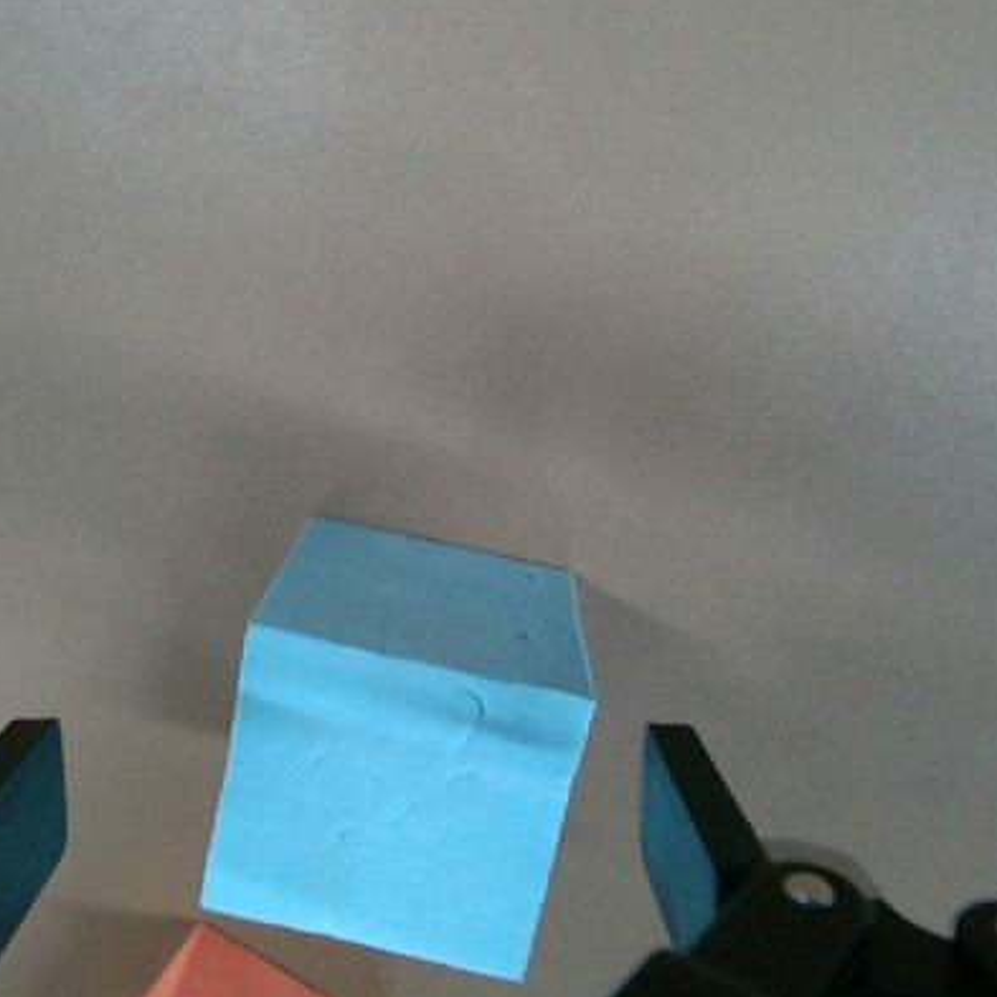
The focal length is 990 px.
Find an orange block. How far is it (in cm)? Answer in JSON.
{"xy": [211, 967], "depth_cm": 24.1}
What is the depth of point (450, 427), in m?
0.220
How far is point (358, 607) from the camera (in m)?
0.184
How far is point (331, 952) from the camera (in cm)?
25.1
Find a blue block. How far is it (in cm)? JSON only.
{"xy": [414, 688], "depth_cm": 16.9}
